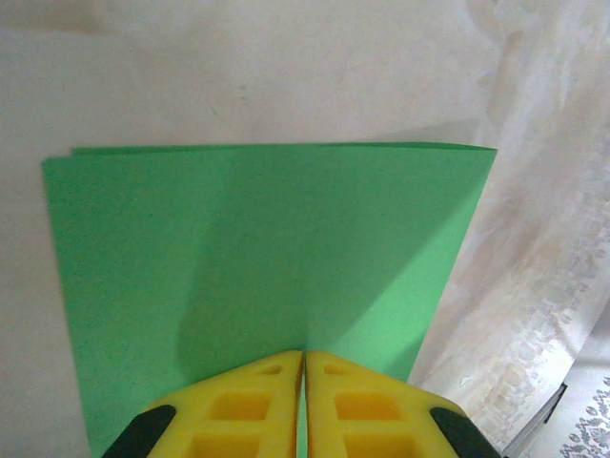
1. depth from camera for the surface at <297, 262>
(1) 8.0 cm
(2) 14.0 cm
1
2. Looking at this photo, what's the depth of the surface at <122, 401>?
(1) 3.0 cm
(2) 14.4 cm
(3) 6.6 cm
3
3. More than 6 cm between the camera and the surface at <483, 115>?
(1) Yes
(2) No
1
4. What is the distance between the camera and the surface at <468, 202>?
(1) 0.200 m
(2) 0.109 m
2
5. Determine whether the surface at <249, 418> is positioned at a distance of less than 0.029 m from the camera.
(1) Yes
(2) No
2
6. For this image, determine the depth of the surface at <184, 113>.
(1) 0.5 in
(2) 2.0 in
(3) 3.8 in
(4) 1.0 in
2
